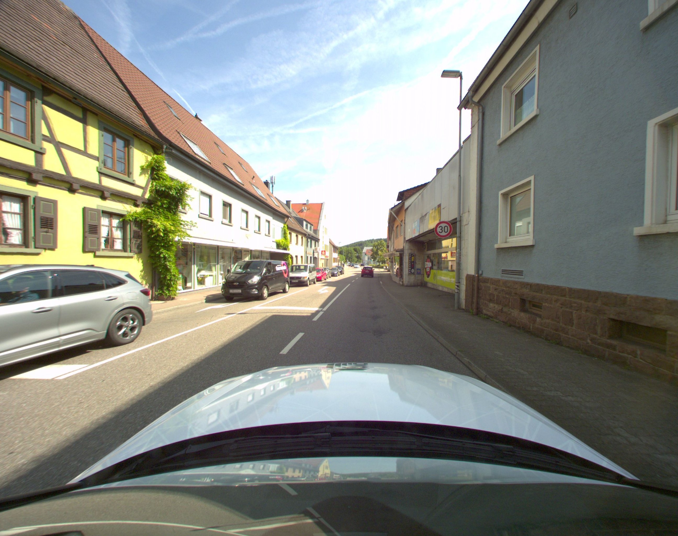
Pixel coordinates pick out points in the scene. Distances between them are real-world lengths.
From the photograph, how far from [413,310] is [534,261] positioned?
4.14 m

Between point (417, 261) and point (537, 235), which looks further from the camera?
point (417, 261)

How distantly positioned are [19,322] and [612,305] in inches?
338

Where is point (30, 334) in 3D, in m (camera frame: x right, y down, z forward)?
(-4.54, 0.97, 3.68)

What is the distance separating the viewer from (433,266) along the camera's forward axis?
58.3 ft

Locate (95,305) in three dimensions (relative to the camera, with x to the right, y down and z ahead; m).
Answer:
(-4.44, 0.69, 4.54)

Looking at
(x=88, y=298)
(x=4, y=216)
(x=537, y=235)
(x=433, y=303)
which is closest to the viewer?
(x=88, y=298)

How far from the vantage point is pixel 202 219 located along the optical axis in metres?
13.8

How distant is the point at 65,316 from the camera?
4.09 meters

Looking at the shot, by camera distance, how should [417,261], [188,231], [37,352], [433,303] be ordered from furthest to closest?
1. [417,261]
2. [188,231]
3. [433,303]
4. [37,352]

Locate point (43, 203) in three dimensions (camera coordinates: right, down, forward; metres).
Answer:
(-8.34, -1.73, 7.04)

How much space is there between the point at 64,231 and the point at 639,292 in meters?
13.2

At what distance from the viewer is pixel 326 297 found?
42.2ft

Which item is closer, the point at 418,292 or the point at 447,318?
the point at 447,318

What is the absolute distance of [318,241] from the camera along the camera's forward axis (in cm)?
4665

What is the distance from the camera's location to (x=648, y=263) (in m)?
3.37

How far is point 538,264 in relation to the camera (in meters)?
5.42

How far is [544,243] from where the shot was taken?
5.26m

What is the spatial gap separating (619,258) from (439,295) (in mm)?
9318

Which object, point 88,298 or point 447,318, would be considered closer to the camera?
point 88,298

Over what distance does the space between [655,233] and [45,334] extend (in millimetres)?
8639

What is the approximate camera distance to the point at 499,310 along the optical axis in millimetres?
6777

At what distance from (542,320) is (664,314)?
213cm
